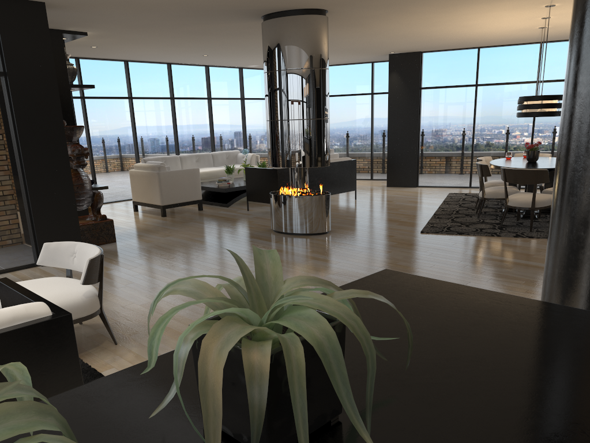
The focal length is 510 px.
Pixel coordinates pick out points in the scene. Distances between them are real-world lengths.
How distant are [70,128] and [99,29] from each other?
1.59 m

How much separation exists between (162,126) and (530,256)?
822cm

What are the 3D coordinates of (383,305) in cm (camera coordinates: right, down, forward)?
(20, 19, 112)

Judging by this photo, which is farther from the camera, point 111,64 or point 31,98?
point 111,64

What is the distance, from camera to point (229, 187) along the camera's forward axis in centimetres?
941

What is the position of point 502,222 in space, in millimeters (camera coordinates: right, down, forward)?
(2759, 22, 6793)

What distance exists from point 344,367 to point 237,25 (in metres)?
7.19

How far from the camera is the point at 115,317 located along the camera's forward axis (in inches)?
159

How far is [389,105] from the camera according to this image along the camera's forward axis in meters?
11.1

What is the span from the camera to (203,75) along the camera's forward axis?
38.7ft

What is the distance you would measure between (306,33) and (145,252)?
3.26 metres

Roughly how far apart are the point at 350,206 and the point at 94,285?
16.6 feet

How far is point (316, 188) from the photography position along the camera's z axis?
22.3 ft

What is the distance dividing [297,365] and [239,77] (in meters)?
12.6

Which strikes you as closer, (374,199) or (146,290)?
(146,290)

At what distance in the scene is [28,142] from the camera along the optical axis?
18.0 ft

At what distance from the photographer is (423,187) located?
36.4 ft

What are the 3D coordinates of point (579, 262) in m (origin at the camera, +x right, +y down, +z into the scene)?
(1.08, 0.15, 1.93)

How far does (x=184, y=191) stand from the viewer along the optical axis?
8809 millimetres

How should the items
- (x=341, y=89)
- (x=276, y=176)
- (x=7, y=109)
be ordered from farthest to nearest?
1. (x=341, y=89)
2. (x=276, y=176)
3. (x=7, y=109)

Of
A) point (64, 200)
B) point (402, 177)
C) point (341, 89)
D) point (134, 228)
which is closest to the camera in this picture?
point (64, 200)

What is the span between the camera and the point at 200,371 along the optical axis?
0.52 m

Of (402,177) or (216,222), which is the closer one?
(216,222)
